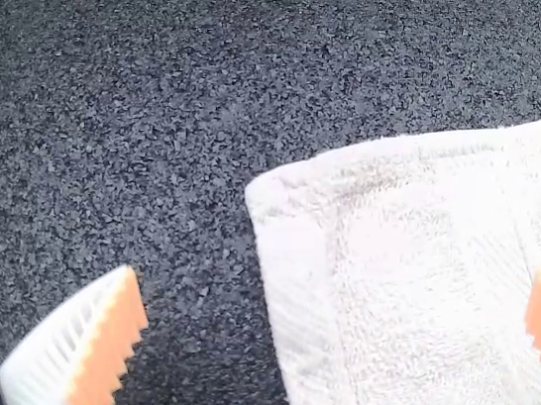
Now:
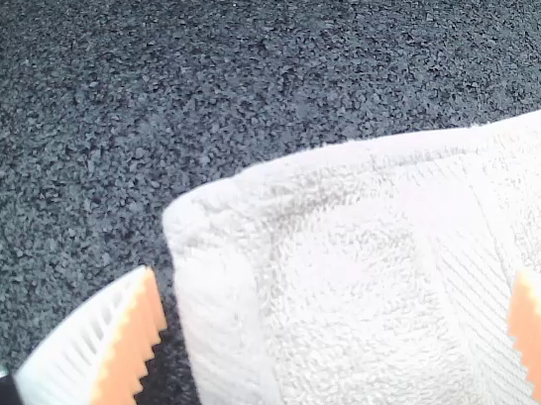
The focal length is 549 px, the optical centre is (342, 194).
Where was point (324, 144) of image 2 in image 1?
[381, 136]
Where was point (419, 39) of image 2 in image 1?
[456, 51]
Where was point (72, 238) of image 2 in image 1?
[160, 206]
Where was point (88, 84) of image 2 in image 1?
[171, 74]
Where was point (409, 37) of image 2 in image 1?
[448, 49]
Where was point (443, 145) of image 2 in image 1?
[475, 142]
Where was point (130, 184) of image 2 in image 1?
[213, 162]
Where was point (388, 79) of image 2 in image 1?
[431, 85]
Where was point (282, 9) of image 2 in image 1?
[342, 18]
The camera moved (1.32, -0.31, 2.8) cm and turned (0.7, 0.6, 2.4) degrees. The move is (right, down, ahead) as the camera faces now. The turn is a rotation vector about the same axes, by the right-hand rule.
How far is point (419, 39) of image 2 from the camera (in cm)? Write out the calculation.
Match in image 1: (456, 51)
Lens distortion: too large to triangulate
Estimated depth: about 16.0 cm
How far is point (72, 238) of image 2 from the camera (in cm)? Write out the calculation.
Match in image 1: (160, 206)
Lens distortion: too large to triangulate
Estimated depth: about 11.8 cm
